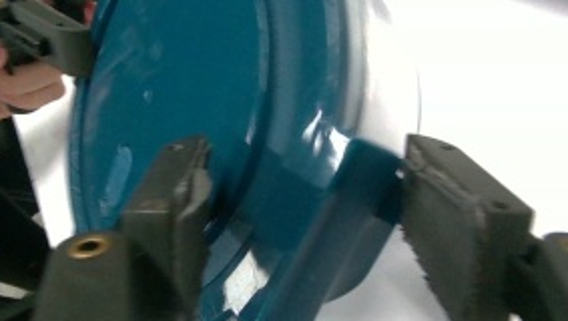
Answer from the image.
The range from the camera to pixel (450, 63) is 175 mm.
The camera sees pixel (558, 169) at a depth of 140 mm.
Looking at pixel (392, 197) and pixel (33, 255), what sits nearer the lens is pixel (392, 197).
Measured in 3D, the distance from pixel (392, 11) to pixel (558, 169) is 103 mm.
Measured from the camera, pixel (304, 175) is 83 mm away.
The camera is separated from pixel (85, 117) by 187 mm.
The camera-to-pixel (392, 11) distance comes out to 203 mm.
